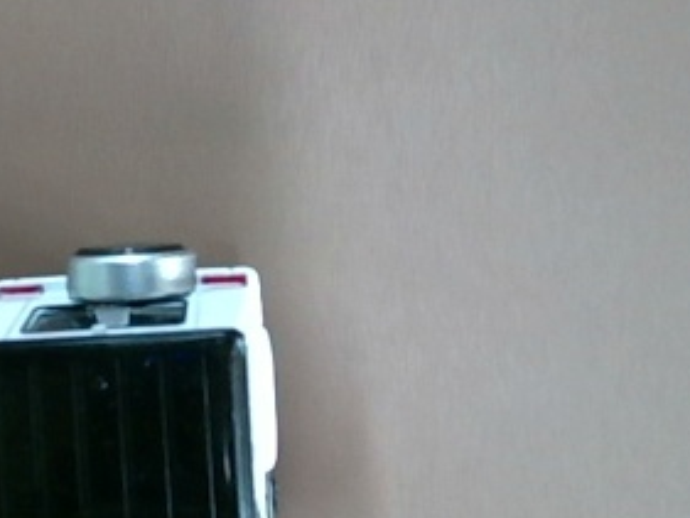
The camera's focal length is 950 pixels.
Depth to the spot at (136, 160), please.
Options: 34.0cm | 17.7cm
17.7cm
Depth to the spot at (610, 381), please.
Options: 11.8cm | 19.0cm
19.0cm
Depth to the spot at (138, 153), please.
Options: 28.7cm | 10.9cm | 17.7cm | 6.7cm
17.7cm
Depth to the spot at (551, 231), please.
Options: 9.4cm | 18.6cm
18.6cm
